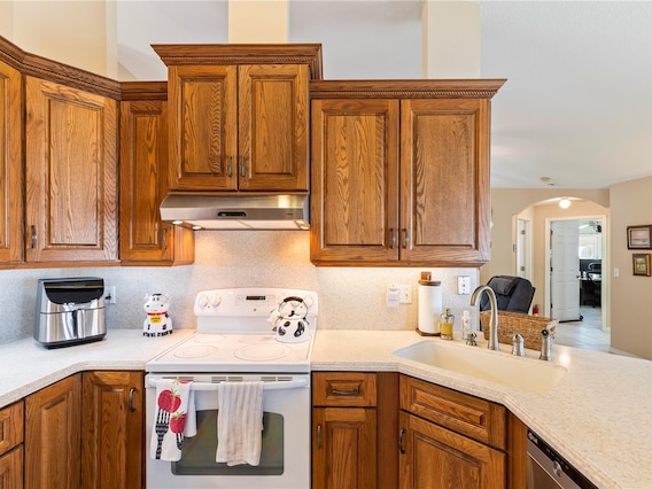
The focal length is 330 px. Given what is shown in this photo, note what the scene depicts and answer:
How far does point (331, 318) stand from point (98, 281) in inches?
53.5

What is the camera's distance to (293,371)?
1475mm

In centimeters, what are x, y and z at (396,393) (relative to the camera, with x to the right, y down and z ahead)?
(32, 68, 149)

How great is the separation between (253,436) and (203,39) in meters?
2.46

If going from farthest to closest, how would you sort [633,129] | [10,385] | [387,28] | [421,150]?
[633,129], [387,28], [421,150], [10,385]

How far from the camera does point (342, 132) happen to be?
1778 millimetres

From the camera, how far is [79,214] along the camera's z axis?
1.75m

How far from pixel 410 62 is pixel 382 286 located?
5.43 feet

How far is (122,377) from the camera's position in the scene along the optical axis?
1526mm

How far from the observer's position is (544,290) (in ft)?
21.1

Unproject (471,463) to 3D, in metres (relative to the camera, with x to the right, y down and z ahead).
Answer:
(0.55, 0.83, 1.25)

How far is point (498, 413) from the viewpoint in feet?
3.87

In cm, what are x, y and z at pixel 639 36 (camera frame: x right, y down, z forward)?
(193, -128, 200)

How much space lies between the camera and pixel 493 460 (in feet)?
3.89

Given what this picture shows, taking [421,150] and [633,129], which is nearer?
[421,150]

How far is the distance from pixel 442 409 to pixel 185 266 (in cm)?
168

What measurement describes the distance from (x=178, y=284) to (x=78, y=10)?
5.85ft

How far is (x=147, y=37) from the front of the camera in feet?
7.39

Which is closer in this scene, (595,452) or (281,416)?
(595,452)

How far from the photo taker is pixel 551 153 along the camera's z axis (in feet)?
12.9

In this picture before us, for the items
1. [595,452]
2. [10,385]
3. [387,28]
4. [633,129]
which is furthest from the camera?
[633,129]

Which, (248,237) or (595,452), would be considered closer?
(595,452)

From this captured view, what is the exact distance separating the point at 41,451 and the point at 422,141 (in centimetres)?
222
